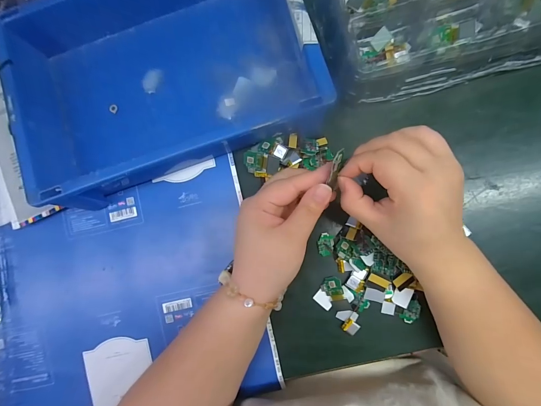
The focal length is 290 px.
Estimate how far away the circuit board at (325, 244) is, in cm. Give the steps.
Edge pixels: (325, 232), (325, 256)
Physical size ~ 2.7 cm
Size in the image = 256 - 232 = 24 px
Depth = focal length * physical size / size in the image = 290 * 2.7 / 24 = 32.6 cm
